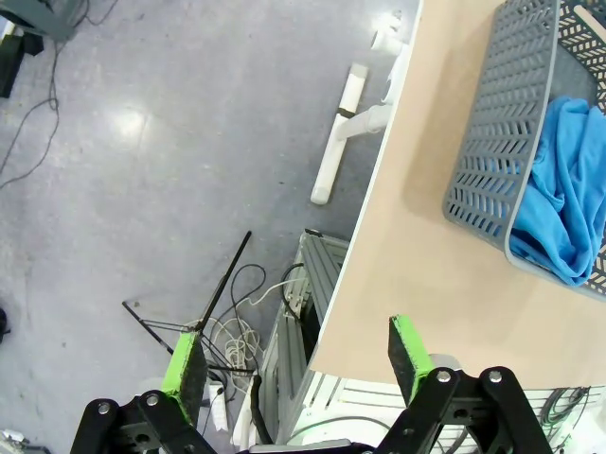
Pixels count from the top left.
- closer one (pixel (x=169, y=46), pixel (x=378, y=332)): Pixel (x=378, y=332)
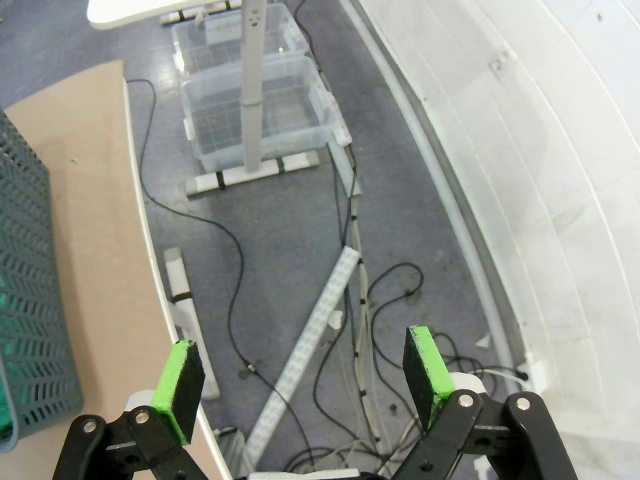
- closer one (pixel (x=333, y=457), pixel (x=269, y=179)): Pixel (x=333, y=457)
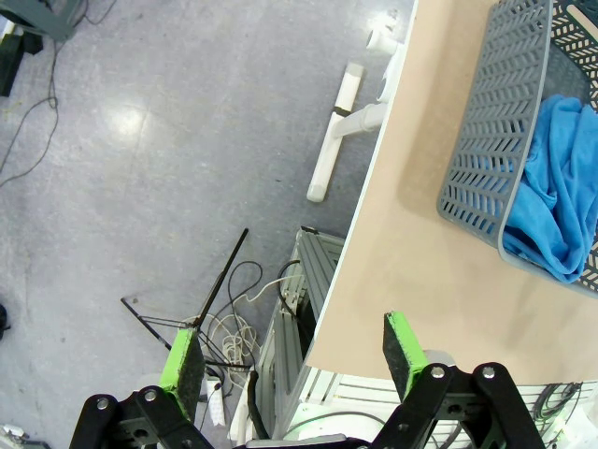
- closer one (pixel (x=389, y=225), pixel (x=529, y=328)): Pixel (x=389, y=225)
